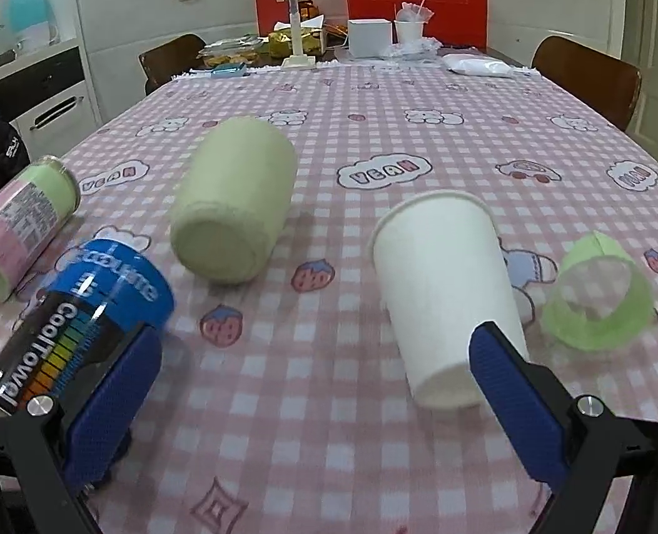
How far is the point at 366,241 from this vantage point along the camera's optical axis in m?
0.28

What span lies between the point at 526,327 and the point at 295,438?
0.14 meters

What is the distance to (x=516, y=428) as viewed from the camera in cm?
8.5

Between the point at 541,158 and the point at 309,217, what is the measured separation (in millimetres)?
270

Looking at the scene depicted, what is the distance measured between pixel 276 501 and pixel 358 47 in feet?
2.93

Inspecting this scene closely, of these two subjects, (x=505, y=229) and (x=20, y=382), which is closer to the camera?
(x=20, y=382)

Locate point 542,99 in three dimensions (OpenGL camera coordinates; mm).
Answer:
(366, 270, -535)

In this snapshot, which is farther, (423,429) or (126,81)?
(126,81)

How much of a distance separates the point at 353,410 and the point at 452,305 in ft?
0.23

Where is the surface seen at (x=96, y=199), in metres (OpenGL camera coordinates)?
(-0.238, 0.063, -0.340)

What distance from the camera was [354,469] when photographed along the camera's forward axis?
15.3 centimetres

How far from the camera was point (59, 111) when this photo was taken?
3.614ft

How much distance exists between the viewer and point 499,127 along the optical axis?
434 millimetres

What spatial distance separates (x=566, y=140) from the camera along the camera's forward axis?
1.329ft

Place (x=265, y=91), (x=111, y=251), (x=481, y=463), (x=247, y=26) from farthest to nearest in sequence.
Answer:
(x=247, y=26)
(x=265, y=91)
(x=111, y=251)
(x=481, y=463)

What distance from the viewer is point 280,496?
14.4 centimetres

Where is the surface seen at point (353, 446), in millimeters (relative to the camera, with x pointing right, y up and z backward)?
(11, -82, -162)

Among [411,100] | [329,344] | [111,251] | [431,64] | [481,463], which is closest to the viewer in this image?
[481,463]

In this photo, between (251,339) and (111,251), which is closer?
(111,251)

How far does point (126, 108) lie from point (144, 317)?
1.52 m

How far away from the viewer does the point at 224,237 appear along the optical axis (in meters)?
0.21

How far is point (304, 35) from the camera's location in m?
0.77

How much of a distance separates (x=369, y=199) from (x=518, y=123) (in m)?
0.29
